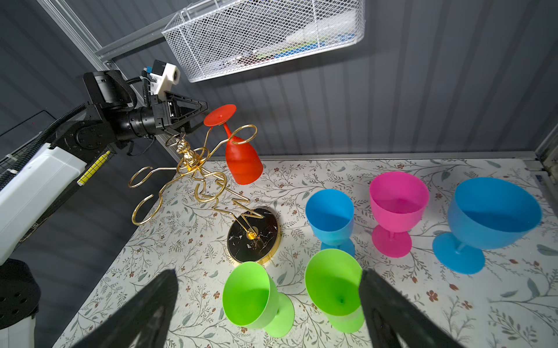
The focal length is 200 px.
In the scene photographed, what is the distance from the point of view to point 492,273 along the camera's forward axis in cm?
34.5

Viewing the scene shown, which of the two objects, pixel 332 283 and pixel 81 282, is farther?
pixel 81 282

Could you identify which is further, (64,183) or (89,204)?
(89,204)

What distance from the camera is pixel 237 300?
34.3cm

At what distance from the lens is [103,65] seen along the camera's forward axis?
2.229 ft

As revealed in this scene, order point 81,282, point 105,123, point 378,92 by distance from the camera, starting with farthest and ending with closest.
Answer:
point 81,282
point 378,92
point 105,123

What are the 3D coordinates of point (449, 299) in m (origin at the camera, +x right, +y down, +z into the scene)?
(0.317, 0.213, 0.342)

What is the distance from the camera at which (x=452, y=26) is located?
0.360 meters

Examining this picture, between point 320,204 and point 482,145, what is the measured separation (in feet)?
1.539

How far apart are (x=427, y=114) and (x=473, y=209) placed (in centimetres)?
25.5

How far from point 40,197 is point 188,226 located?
0.400 metres

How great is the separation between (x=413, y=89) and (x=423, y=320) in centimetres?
53.5

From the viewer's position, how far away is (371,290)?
0.084 metres

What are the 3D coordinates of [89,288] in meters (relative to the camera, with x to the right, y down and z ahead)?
(-0.615, 0.384, 0.672)

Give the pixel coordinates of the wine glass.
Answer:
[238,154]

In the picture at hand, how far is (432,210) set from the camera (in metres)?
0.440

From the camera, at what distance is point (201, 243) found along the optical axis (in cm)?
60.2

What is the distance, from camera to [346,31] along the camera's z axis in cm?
32.0
